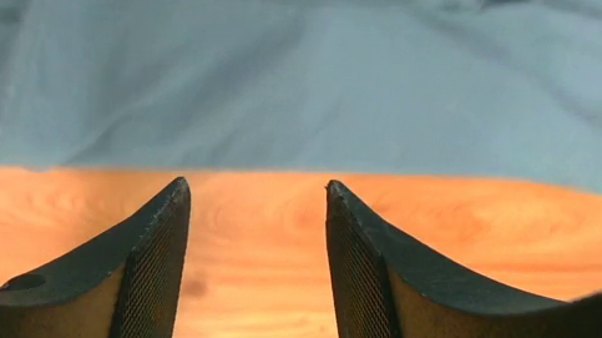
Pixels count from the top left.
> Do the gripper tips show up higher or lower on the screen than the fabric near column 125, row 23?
The gripper tips are lower in the photo.
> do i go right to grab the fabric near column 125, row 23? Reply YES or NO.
NO
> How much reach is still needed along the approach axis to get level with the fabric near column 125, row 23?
10.7 cm ahead.
